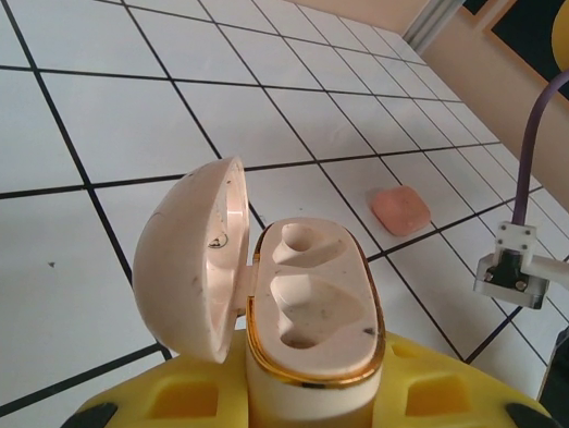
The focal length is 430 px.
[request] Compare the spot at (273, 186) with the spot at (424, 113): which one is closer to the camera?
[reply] The spot at (273, 186).
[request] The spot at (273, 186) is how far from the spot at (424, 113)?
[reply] Roughly 14.8 inches.
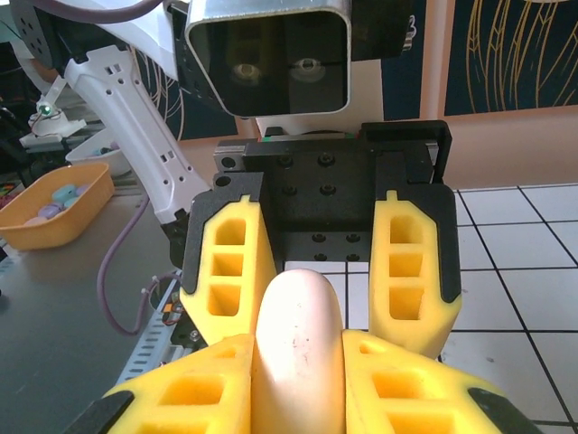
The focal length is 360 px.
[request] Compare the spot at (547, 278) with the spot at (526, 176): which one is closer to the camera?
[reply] The spot at (547, 278).
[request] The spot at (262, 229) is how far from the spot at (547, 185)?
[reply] Roughly 26.4 inches.
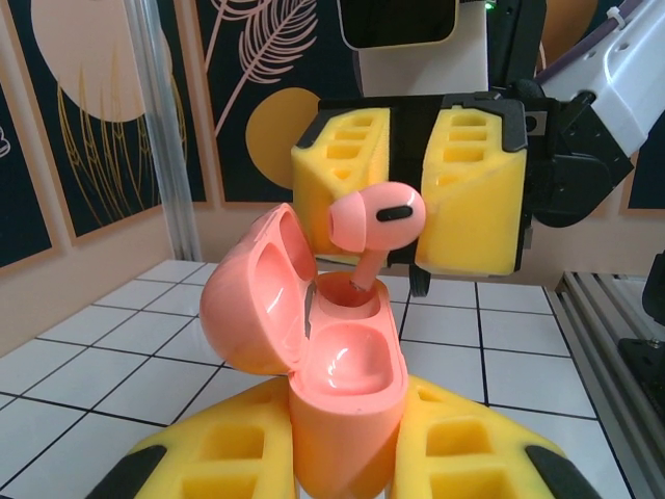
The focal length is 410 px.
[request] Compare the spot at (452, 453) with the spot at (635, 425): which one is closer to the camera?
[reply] The spot at (452, 453).
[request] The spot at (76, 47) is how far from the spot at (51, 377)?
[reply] Roughly 19.0 inches.
